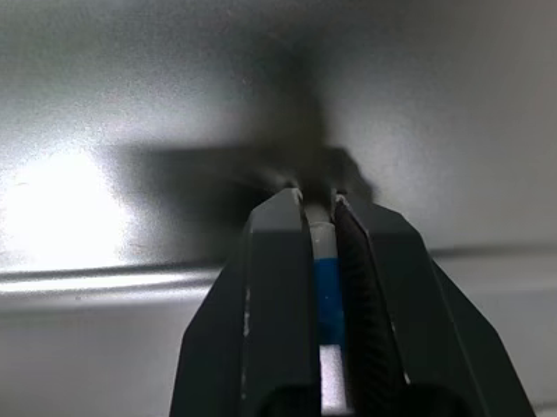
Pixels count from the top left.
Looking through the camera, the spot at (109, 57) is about 98 millimeters away.
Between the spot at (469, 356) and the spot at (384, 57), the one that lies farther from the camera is the spot at (384, 57).
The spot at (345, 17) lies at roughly 98 millimeters from the camera.
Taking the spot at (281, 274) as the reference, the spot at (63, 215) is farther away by 34 millimeters.
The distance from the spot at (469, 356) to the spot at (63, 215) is 78 millimeters.
